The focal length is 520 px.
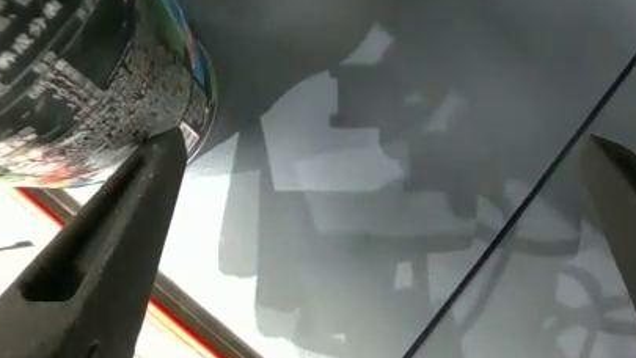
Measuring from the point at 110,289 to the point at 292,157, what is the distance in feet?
0.398

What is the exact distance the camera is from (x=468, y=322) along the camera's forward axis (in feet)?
0.667

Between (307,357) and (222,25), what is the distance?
0.434 feet

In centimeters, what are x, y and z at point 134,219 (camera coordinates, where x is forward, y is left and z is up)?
(9.4, 3.3, -0.7)

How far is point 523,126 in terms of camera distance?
0.706ft

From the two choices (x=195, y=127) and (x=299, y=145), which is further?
(x=299, y=145)

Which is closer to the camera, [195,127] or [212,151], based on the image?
[195,127]

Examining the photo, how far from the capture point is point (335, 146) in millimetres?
204

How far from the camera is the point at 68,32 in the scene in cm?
7.4

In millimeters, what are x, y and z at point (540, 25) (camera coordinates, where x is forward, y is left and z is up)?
(221, -100, 69)

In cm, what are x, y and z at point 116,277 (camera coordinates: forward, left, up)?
(8.7, 3.3, -1.6)

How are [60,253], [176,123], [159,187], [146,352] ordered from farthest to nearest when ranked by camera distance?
[146,352] → [176,123] → [159,187] → [60,253]

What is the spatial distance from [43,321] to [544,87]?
0.209m

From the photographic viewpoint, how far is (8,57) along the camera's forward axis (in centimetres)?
6.9

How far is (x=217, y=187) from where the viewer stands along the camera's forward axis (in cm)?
19.7

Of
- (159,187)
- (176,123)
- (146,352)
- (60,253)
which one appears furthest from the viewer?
(146,352)

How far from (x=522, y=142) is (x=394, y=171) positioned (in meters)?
0.059

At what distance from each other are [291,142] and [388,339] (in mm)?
85

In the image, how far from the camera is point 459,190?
20.9cm

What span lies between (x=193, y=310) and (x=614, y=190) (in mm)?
147

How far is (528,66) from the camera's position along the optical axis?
0.219 meters

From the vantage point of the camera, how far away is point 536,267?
21.0cm
